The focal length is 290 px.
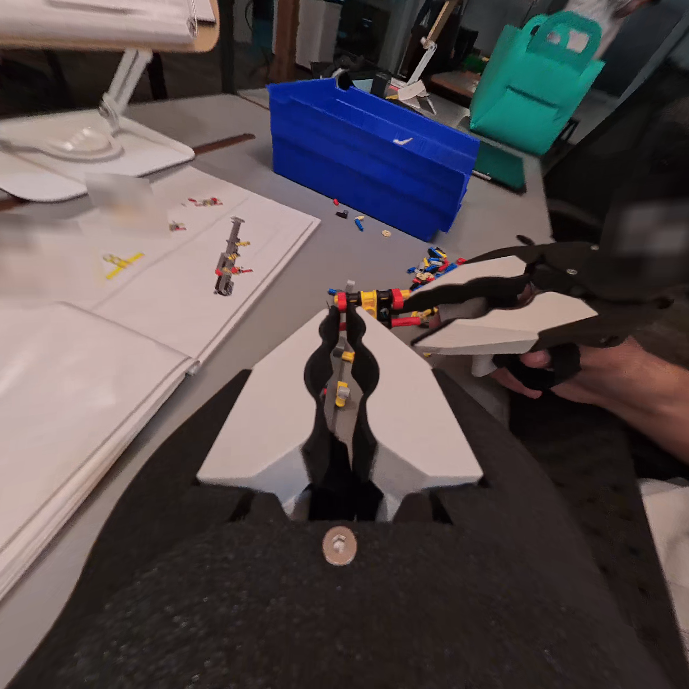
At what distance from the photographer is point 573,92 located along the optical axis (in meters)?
0.916

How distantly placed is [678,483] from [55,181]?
700 millimetres

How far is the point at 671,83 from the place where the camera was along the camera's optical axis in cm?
86.4

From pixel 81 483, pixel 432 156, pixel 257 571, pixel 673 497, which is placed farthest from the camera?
pixel 432 156

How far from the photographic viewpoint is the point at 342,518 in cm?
18.0

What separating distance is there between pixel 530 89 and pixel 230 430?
1.362m

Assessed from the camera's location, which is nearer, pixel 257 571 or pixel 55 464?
pixel 257 571

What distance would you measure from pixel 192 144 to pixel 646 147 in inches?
20.75

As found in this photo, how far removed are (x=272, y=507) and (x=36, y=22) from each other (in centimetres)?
37.9

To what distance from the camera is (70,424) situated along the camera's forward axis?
0.168 metres

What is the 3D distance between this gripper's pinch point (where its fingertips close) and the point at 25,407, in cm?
19.3

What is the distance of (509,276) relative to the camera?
0.632 ft

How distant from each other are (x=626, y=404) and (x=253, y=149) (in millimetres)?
597

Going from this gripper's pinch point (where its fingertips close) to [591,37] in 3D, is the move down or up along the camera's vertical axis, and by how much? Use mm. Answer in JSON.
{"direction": "up", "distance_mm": 867}

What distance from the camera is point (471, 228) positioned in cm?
50.7

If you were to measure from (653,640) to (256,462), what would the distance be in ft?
0.831

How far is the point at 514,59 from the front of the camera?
90.0cm

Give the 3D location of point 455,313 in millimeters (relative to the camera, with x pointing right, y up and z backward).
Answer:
(82, 23, -214)

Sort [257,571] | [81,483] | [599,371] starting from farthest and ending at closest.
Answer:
[599,371], [81,483], [257,571]

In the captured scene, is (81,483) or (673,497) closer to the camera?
(81,483)

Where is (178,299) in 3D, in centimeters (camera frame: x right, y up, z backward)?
(-14.3, 3.9, -24.9)

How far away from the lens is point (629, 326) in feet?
0.504

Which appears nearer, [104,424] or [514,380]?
[104,424]

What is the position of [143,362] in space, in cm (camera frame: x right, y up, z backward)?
(-13.7, -1.3, -19.7)

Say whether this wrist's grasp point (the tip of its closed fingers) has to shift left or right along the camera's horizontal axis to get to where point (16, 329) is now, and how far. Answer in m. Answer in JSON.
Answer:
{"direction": "left", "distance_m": 0.211}

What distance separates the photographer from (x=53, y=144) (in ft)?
1.094

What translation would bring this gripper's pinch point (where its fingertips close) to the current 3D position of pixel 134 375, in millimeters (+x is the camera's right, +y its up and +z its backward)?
(-139, -35, -39)
